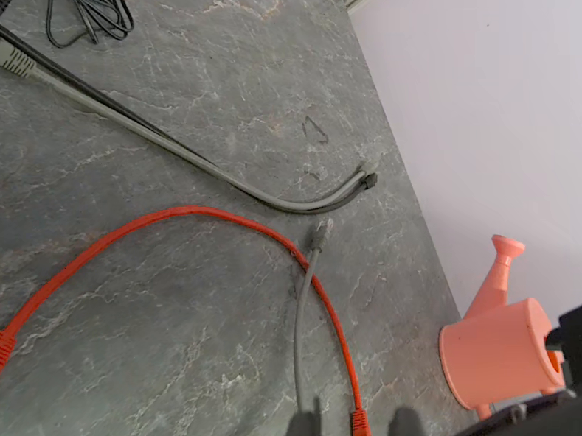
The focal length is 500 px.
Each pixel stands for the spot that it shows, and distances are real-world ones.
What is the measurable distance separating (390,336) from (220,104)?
0.287 metres

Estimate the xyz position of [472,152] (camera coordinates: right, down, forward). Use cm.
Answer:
(29.1, -9.8, 76.1)

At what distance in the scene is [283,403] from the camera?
390 millimetres

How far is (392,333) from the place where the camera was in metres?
0.546

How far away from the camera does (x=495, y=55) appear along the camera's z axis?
0.737 metres

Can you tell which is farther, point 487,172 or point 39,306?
point 487,172

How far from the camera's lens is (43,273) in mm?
292

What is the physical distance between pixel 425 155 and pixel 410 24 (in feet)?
0.708

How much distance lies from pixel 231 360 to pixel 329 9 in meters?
0.569

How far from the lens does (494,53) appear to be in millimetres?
737

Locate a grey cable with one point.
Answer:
[299,330]

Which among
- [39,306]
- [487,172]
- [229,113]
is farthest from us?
[487,172]

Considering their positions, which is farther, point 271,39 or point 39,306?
point 271,39

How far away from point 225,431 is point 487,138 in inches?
23.12

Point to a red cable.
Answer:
(177, 213)

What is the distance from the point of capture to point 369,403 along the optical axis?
47.0 cm

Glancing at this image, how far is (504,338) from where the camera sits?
1.851ft

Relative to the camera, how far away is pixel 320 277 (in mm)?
483

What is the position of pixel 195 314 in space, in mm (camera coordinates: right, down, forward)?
(-62, 60, 358)
